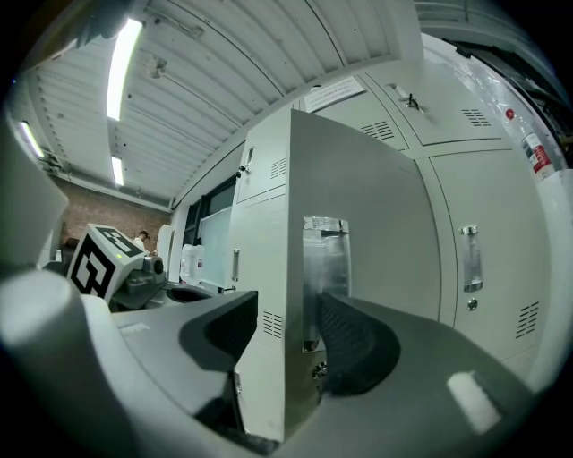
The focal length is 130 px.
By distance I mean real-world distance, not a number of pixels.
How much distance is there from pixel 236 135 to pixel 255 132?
1463mm

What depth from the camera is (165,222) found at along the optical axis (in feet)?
10.89

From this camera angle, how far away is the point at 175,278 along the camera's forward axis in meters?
2.65

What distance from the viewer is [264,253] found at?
357 millimetres

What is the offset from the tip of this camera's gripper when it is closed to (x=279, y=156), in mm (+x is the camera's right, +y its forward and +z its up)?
(-22, 308, 283)

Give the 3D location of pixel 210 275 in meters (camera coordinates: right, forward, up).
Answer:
(-1.301, 2.004, -0.810)

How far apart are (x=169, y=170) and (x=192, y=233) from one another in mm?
1504

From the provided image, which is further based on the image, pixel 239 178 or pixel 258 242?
pixel 239 178

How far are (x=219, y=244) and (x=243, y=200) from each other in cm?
184.7

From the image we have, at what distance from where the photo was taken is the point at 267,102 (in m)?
1.24

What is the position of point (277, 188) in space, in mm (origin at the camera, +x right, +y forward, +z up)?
(-34, 386, 113)

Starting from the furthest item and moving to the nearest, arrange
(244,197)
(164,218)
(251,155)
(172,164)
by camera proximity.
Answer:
(164,218), (172,164), (251,155), (244,197)

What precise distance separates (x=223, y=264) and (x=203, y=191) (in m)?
1.89

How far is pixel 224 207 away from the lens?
7.612 feet

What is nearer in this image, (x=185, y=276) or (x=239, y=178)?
(x=239, y=178)

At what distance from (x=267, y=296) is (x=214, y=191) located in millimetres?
2944

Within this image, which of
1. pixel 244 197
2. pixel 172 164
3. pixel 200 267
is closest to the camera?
pixel 244 197

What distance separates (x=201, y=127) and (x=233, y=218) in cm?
195.2

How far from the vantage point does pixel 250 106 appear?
1274 millimetres

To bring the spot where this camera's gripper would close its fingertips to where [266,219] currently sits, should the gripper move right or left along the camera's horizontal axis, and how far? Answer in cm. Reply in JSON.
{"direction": "left", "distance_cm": 5.7}

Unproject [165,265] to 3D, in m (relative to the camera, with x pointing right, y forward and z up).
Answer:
(-3.168, 2.678, -0.991)

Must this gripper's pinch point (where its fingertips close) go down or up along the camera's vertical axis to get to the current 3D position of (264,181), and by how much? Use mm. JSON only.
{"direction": "up", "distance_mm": 204}

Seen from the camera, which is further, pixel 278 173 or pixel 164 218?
pixel 164 218

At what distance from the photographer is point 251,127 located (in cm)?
143.9

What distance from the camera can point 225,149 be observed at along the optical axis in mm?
1782

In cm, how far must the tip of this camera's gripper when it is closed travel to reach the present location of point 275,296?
23.5

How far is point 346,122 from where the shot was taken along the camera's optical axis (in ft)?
0.97
